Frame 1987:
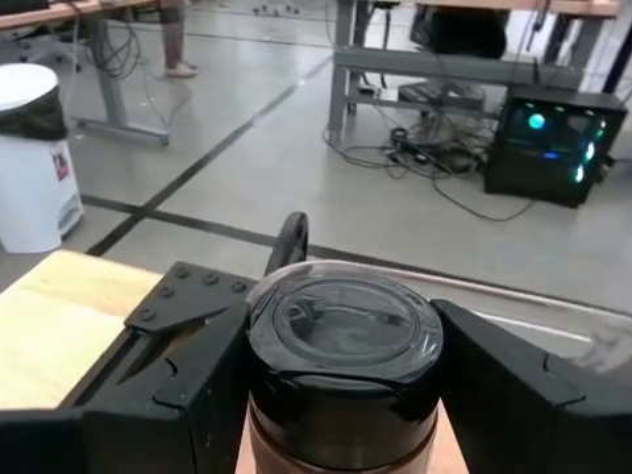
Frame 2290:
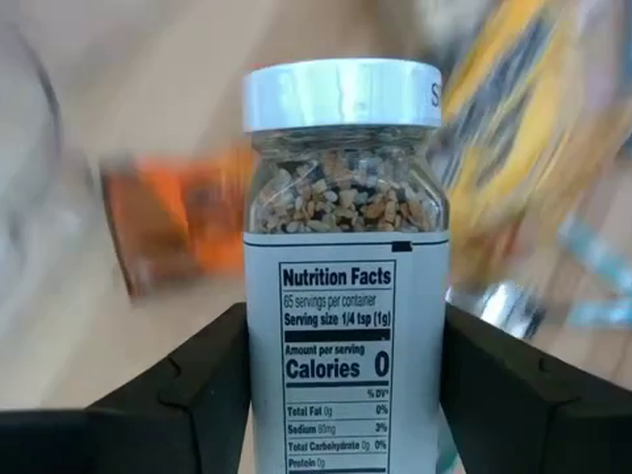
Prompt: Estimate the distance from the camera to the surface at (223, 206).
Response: 0.21 m.

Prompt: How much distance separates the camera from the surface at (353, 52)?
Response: 0.26 m.

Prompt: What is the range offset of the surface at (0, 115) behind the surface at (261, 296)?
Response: 0.13 m.

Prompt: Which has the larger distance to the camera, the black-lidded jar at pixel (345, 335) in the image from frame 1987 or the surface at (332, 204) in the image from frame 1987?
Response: The surface at (332, 204) in the image from frame 1987.

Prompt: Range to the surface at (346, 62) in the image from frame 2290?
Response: 0.08 m.

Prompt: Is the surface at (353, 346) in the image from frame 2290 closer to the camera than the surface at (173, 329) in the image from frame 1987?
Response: Yes.

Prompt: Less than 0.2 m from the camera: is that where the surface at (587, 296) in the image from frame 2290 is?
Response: No.

